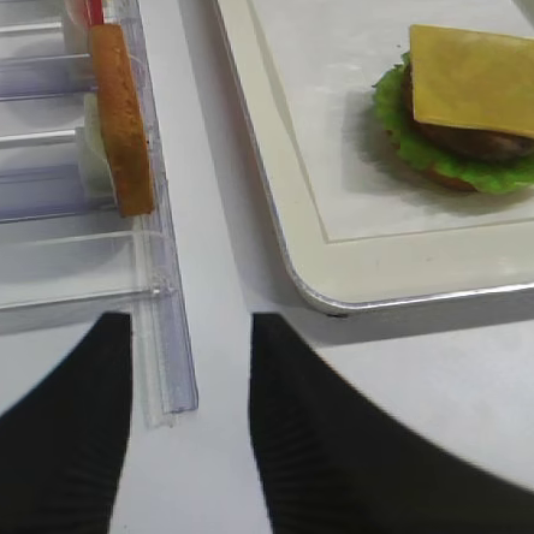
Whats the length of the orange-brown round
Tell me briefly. Somewhere around 9.6 cm.
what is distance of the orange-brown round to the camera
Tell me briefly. It's about 26.4 cm away.
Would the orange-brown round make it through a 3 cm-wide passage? yep
